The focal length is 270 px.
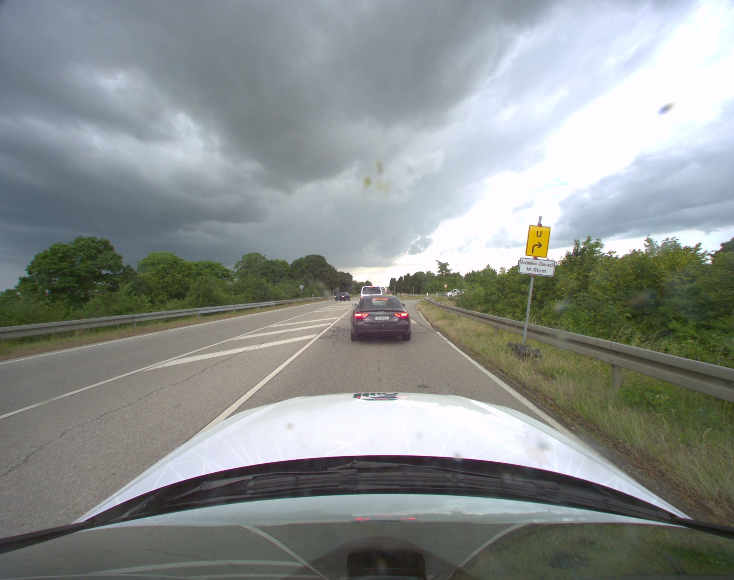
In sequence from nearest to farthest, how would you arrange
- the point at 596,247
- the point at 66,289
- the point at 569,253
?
the point at 596,247 → the point at 569,253 → the point at 66,289

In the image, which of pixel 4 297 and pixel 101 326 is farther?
pixel 4 297

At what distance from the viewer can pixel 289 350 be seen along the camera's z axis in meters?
7.30

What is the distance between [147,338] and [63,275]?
35.8m

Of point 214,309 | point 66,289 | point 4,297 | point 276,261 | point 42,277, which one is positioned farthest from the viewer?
point 276,261

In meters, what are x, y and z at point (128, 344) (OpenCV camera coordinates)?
(-7.59, 1.72, 8.57)

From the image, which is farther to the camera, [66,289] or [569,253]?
[66,289]

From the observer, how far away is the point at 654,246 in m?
14.5

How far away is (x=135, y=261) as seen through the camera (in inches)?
1670

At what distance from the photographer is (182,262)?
44941 mm

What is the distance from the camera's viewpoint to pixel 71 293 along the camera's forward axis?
34641 millimetres

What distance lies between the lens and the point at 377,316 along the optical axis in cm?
758

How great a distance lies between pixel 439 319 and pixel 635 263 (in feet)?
35.2

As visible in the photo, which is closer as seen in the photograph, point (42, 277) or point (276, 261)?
point (42, 277)

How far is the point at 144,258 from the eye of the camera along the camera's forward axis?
42668 millimetres

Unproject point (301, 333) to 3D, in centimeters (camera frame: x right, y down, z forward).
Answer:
(-258, 164, 1006)

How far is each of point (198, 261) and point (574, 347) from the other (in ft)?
224

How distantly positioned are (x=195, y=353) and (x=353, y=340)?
4106 mm

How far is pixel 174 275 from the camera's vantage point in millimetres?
43576

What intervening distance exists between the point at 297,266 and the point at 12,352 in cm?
7253

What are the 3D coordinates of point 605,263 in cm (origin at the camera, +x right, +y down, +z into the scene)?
(1389, -146, 1635)

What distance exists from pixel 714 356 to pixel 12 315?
1795 centimetres

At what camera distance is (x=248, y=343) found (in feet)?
26.8
